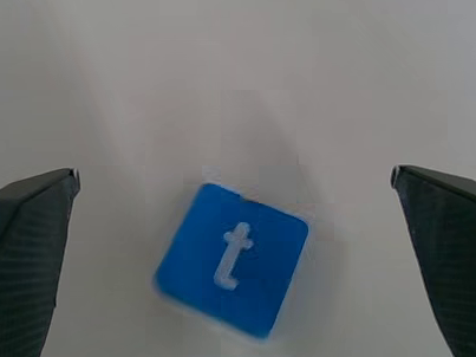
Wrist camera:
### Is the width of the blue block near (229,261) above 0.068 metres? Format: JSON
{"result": false}

